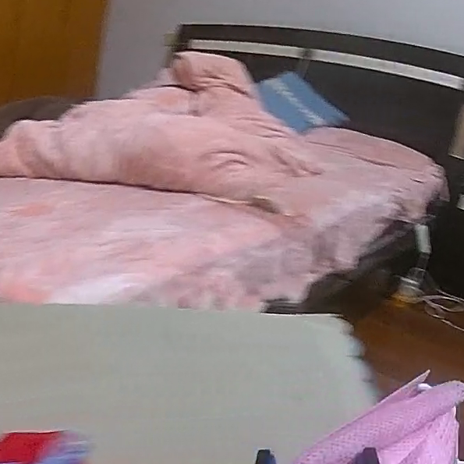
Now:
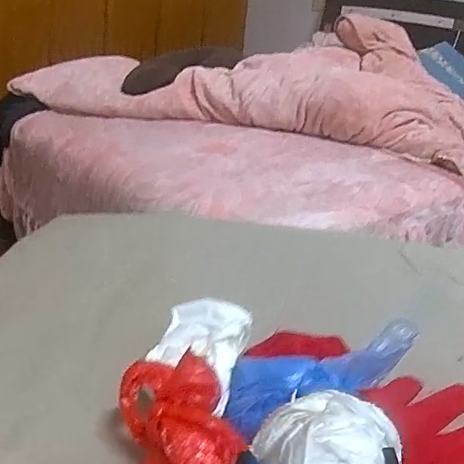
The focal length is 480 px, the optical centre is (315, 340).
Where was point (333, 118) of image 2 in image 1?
[149, 167]
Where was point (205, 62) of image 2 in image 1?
[36, 114]
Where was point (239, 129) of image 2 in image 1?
[61, 184]
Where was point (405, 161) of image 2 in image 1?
[221, 205]
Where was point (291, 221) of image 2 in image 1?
[83, 289]
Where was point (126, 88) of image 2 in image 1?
out of view
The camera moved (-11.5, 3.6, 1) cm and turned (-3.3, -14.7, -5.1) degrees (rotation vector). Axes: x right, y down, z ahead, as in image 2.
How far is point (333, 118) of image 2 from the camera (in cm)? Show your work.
Same point in image 1: (149, 167)
Lens distortion: too large to triangulate
Estimated depth ≈ 100.8 cm
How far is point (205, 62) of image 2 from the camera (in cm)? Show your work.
Same point in image 1: (36, 114)
Lens distortion: too large to triangulate
Estimated depth ≈ 115.3 cm
